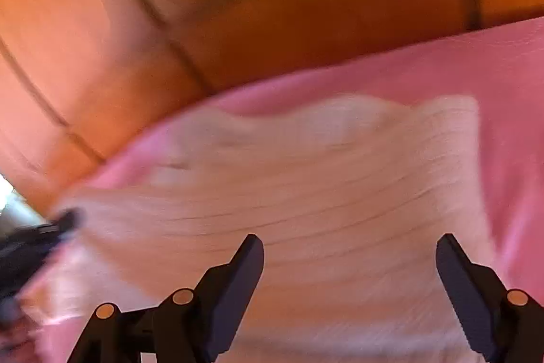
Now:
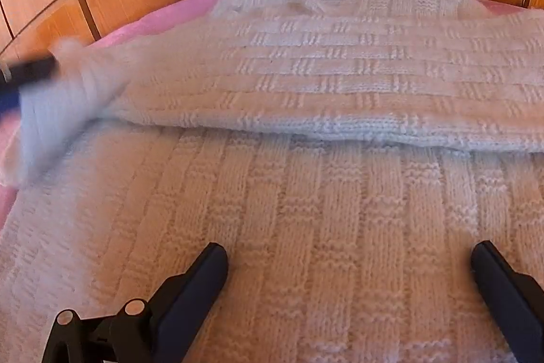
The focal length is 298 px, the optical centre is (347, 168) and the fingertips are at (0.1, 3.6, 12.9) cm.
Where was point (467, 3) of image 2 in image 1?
[364, 113]
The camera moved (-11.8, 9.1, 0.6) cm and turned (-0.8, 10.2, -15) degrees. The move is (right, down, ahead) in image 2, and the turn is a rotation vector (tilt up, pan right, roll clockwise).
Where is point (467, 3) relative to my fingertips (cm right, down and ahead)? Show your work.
Same point in image 1: (364, 113)
Lens distortion: too large to triangulate
Depth by eye ≈ 21.0 cm
Right of the camera ≈ 10.1 cm
Down from the camera ≈ -14.0 cm
From the fingertips = (right, down, depth) − fingertips = (10.1, -14.0, 21.0) − (0.1, 3.6, 12.9) = (10.0, -17.6, 8.1) cm
Between the fingers? no
